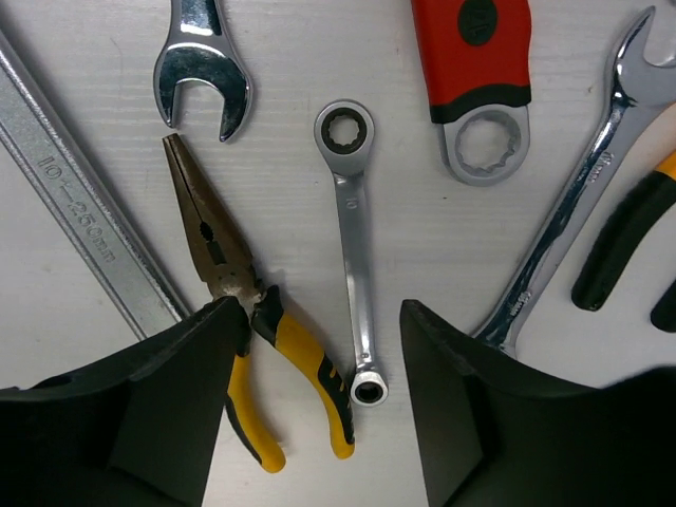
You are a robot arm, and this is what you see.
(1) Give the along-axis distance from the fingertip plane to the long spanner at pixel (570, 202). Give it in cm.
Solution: It's 3.7cm.
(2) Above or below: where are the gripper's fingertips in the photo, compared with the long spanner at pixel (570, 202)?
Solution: In the photo, the gripper's fingertips are below the long spanner at pixel (570, 202).
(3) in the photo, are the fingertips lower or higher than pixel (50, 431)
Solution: In the photo, the fingertips appear higher than pixel (50, 431).
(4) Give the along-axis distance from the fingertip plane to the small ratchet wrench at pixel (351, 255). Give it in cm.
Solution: It's 2.8cm.
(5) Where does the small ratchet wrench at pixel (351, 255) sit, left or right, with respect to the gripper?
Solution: Right!
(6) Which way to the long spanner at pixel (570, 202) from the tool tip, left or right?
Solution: Right!
